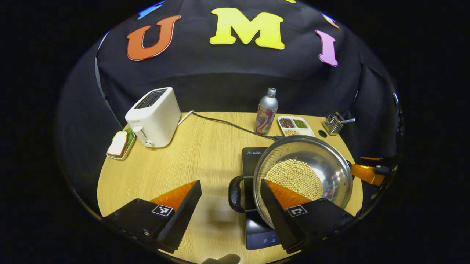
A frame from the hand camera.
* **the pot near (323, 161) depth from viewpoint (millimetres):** 229
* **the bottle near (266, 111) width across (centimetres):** 4.8
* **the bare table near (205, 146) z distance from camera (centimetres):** 31.4
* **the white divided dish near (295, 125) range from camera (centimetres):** 37.5
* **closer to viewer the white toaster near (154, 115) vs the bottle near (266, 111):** white toaster
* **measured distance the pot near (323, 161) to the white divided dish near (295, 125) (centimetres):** 18.6
